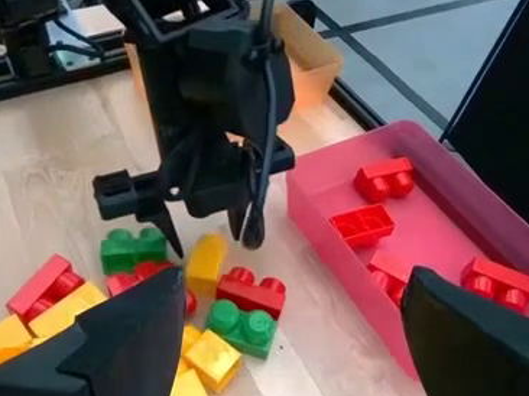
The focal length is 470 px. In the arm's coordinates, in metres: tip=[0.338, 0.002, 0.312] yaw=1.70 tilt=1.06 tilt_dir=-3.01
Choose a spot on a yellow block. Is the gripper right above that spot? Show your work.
Yellow block: at (208, 256)
Spot straight below the gripper: below the picture
Error right in the picture ≈ -0.052 m
Error up in the picture ≈ 0.193 m
Picture right, in the arm's axes = (cos(yaw), sin(yaw)) = (cos(1.70), sin(1.70)) = (-0.129, 0.992)
Picture up, in the arm's axes = (-sin(yaw), cos(yaw)) = (-0.992, -0.129)
Move = error right × picture right + error up × picture up = -0.052 × (-0.129, 0.992) + 0.193 × (-0.992, -0.129) = (-0.185, -0.076) m
Target = tip + move = (0.338, 0.002) + (-0.185, -0.076) = (0.153, -0.074) m
Length of the move = √((-0.185)² + (-0.076)²) = 0.200 m
Lined up (within 0.02 m)? 0.200 ≥ 0.02, so no
